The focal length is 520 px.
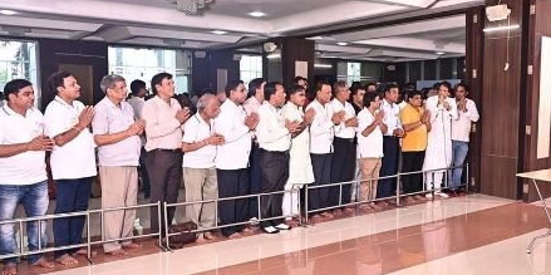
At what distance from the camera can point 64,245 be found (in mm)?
3825

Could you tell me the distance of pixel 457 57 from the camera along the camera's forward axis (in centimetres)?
1326

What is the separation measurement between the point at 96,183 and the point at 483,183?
4654mm

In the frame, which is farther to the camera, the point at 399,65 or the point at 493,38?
the point at 399,65

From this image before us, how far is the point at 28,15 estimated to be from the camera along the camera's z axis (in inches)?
292

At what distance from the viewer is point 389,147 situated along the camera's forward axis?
5.85 metres

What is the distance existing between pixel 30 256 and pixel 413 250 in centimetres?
271

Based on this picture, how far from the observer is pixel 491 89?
19.0 ft

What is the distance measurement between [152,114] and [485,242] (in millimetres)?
2746

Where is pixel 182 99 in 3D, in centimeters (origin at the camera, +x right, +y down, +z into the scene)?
(-97, -40, 579)

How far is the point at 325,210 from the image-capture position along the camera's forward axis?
5104 millimetres

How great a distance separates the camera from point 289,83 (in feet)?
31.0

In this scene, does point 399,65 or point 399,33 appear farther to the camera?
point 399,65

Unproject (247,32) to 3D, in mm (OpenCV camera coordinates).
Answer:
(-453, -1842, 9274)

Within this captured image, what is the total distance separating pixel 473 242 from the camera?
3.98 m

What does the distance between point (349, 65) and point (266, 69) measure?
520 centimetres

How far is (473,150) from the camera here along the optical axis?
238 inches

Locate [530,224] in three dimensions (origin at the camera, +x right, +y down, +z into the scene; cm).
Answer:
(230, 79, 450)

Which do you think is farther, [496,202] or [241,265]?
[496,202]

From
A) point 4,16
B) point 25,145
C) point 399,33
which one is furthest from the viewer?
point 399,33

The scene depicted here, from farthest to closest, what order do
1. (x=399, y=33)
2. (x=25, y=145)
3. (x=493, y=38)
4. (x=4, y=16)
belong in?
(x=399, y=33)
(x=4, y=16)
(x=493, y=38)
(x=25, y=145)

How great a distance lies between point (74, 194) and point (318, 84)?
7.59ft

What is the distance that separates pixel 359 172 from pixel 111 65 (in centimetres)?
699
